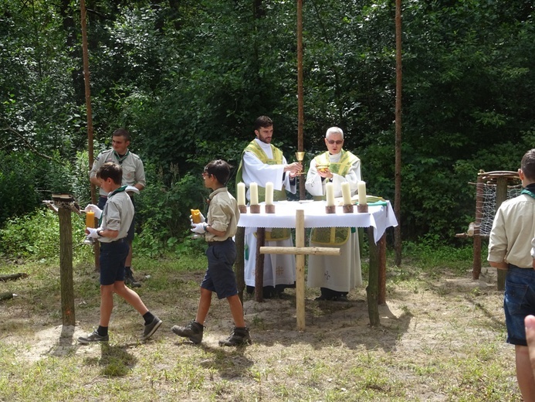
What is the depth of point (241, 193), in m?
6.750
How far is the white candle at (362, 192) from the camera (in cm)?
653.9
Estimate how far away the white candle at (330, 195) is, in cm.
653.9
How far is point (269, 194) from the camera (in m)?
6.711
